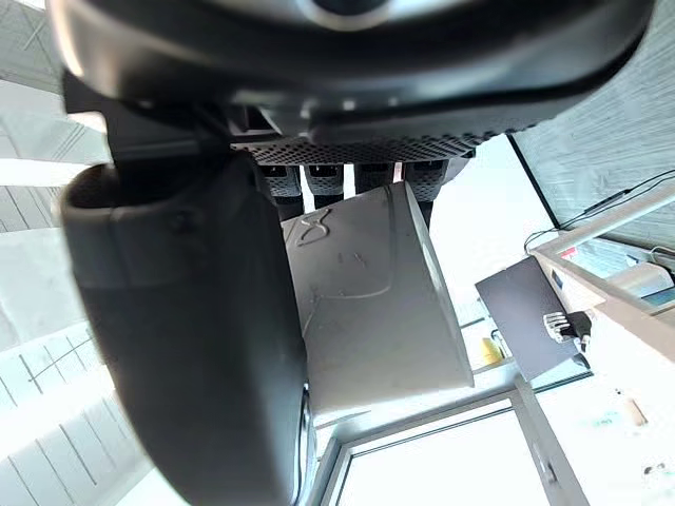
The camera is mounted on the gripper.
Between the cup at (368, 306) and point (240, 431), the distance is 4.7 cm.
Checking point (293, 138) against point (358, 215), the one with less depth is point (293, 138).
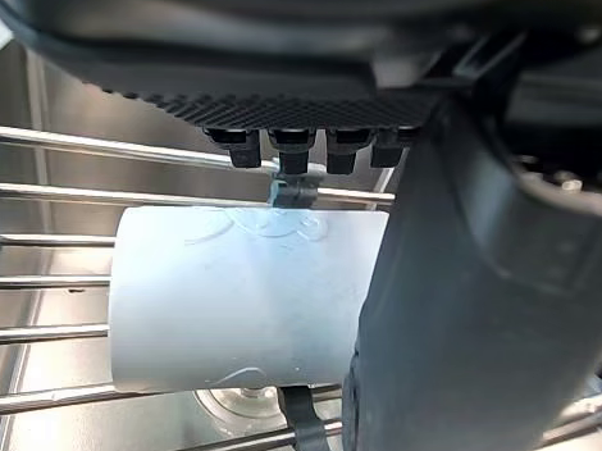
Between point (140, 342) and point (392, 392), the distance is 9.6 cm.
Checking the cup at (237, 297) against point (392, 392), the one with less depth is point (392, 392).
